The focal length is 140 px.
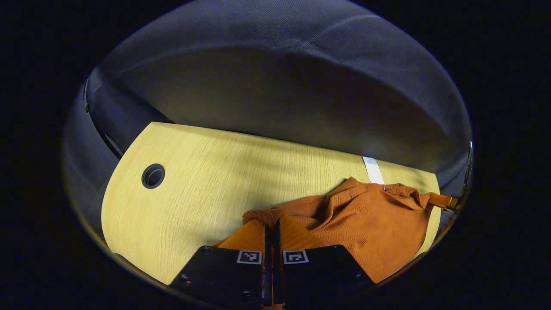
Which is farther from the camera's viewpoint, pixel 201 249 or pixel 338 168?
pixel 338 168

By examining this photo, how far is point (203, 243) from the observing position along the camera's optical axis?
0.437ft

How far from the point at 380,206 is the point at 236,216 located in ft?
0.790

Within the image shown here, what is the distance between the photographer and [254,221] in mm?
121

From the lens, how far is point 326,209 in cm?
16.8

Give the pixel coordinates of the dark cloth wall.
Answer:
(275, 86)

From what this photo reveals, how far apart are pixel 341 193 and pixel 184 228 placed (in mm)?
234

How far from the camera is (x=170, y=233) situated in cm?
12.8

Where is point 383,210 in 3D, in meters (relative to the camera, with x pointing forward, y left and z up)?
(0.173, -0.198, -0.107)

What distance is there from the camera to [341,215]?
0.517ft

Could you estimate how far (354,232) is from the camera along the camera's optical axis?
5.62 inches

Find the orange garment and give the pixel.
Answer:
(370, 219)

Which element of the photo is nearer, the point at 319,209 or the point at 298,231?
the point at 298,231

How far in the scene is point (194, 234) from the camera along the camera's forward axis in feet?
0.450

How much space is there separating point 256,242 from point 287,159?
0.150 metres

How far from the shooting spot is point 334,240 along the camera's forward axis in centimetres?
13.5

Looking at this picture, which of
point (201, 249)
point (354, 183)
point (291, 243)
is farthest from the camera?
point (354, 183)

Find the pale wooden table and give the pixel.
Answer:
(206, 172)

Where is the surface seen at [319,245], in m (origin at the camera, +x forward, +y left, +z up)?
(0.077, -0.033, -0.071)

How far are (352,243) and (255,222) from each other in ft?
0.469
